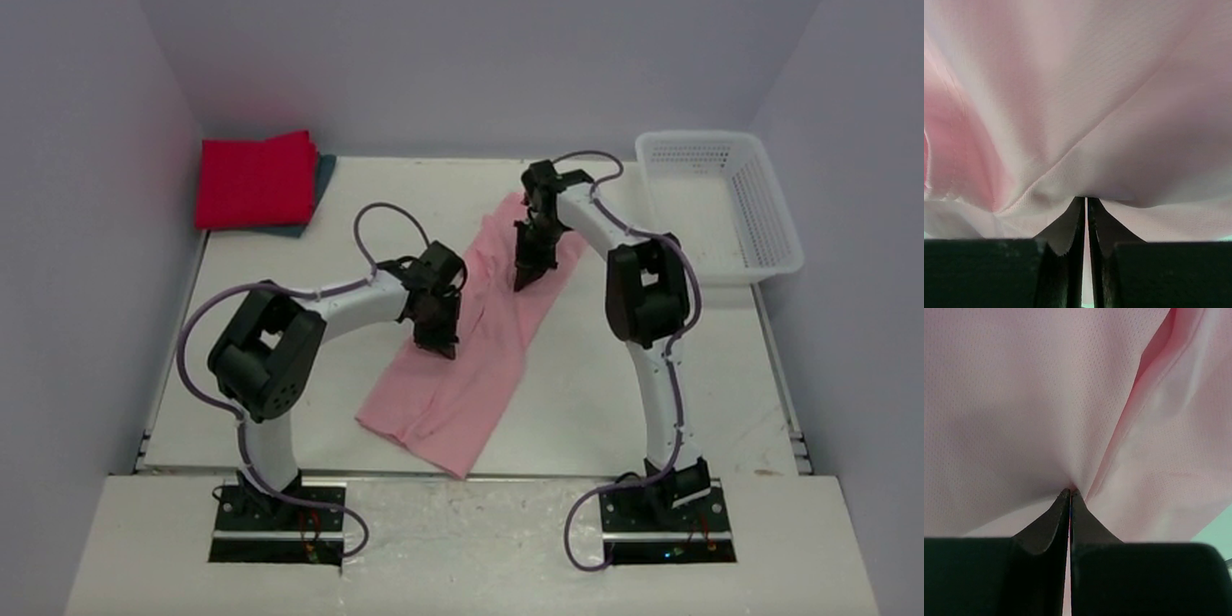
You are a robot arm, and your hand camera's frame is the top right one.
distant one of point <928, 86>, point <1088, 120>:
Point <928, 86>
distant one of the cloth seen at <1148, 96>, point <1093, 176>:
Point <1093, 176>
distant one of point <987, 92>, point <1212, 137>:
Point <987, 92>
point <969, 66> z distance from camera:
127 mm
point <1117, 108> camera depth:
118 mm
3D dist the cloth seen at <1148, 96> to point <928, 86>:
122 mm
